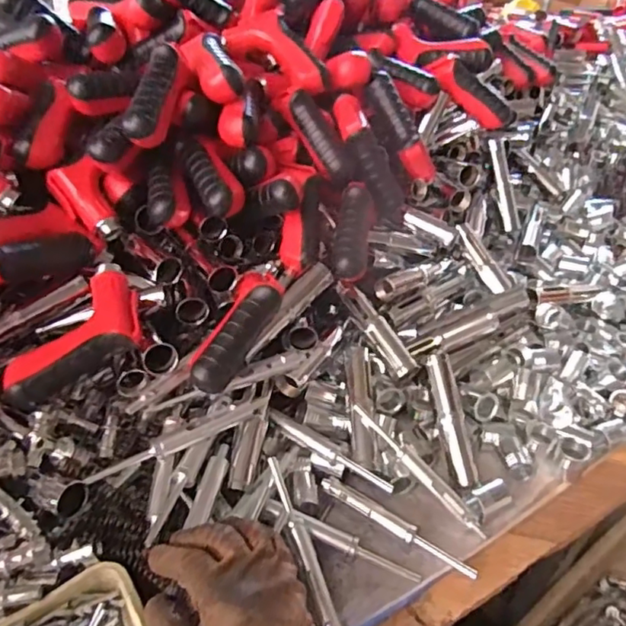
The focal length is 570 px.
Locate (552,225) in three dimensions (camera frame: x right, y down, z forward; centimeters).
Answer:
(34.3, -12.6, 82.2)

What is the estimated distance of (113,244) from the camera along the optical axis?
576 millimetres

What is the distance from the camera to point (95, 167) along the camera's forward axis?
56.6cm

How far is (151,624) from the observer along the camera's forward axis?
37.7 cm

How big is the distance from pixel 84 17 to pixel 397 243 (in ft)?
1.503

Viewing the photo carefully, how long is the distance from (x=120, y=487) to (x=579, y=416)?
443 millimetres

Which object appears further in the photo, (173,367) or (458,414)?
(458,414)

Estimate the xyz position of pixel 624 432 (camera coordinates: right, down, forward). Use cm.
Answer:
(31.1, 11.9, 57.3)

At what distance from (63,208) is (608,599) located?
1025 millimetres

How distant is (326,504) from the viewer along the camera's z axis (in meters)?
0.519

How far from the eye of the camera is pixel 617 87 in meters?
1.091

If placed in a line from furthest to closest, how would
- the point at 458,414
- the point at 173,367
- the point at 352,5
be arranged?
the point at 352,5
the point at 458,414
the point at 173,367

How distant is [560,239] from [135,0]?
2.021ft

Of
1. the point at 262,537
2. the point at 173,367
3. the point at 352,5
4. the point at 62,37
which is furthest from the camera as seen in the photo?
the point at 352,5

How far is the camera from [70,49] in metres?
0.631

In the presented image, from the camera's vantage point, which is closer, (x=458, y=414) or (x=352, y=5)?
(x=458, y=414)

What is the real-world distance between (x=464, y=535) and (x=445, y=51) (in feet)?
1.933

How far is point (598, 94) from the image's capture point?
3.503 feet

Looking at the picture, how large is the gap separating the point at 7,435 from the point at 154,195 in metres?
0.257

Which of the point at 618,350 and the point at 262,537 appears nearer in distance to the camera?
the point at 262,537

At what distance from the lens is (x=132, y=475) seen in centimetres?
49.8

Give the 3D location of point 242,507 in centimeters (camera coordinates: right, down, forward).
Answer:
(-5.6, 15.5, 45.7)

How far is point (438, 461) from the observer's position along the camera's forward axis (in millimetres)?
555
